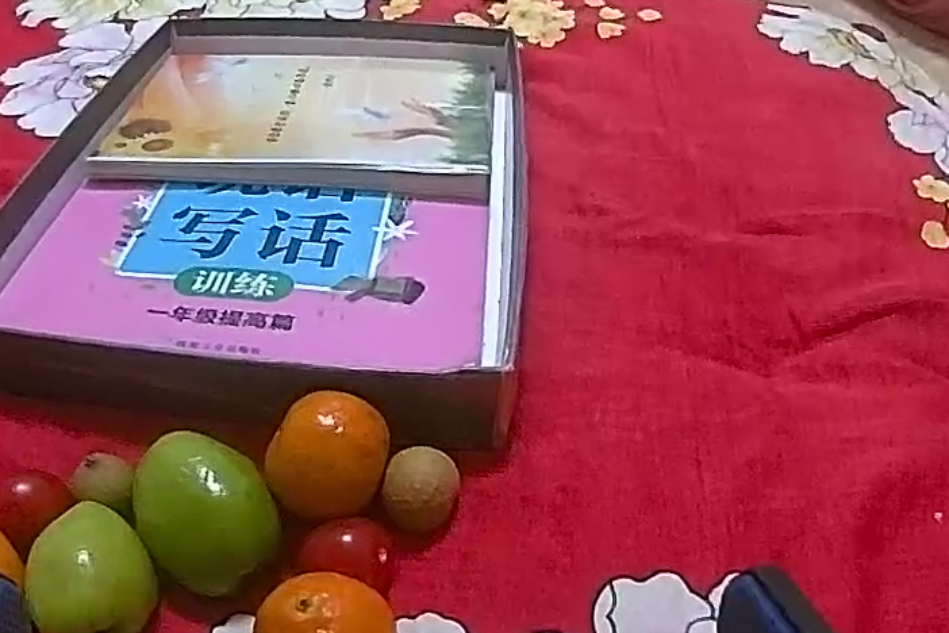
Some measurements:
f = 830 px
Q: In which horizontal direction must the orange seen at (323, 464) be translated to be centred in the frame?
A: Right
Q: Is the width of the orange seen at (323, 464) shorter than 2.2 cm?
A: No
